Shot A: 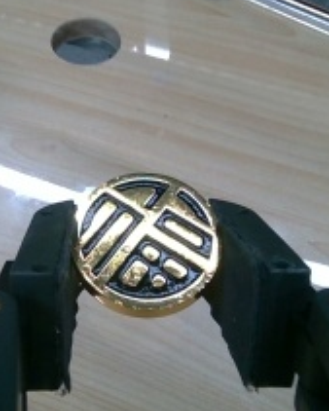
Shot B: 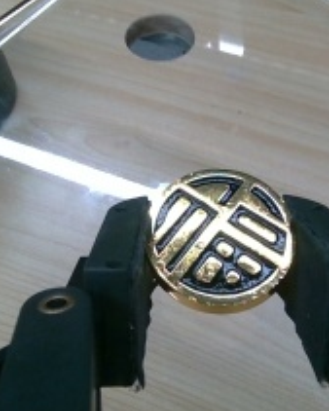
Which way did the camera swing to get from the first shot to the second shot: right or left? left
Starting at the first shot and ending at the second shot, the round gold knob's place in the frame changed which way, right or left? right
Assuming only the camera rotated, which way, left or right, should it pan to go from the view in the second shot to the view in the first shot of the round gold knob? right
